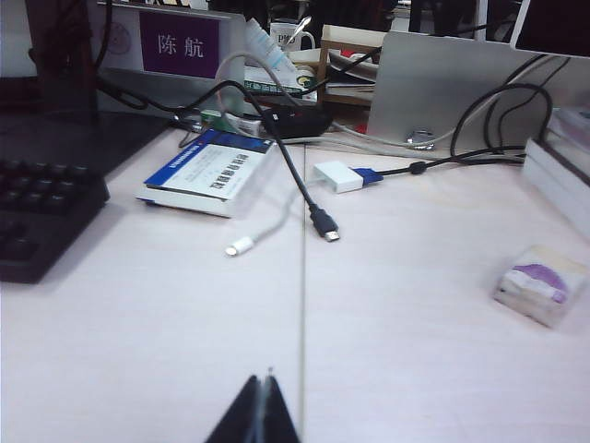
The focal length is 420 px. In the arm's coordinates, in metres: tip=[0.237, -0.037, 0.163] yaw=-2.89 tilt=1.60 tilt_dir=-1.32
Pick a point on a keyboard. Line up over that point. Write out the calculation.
Keyboard: at (50, 200)
Spot straight below the gripper: below the image
Offset right in the image ≈ -0.198 m
Offset up in the image ≈ 0.252 m
Image right, in the arm's axes = (cos(yaw), sin(yaw)) = (cos(-2.89), sin(-2.89)) = (-0.969, -0.249)
Image up, in the arm's axes = (-sin(yaw), cos(yaw)) = (0.249, -0.969)
Move = offset right * image right + offset up * image up = -0.198 * (-0.969, -0.249) + 0.252 * (0.249, -0.969) = (0.255, -0.195) m
Goal = tip + move = (0.237, -0.037) + (0.255, -0.195) = (0.492, -0.232) m
Length of the move = sqrt(0.255^2 + (-0.195)^2) = 0.321 m
Lined up before the move (within 0.02 m)? 0.321 >= 0.02, so no
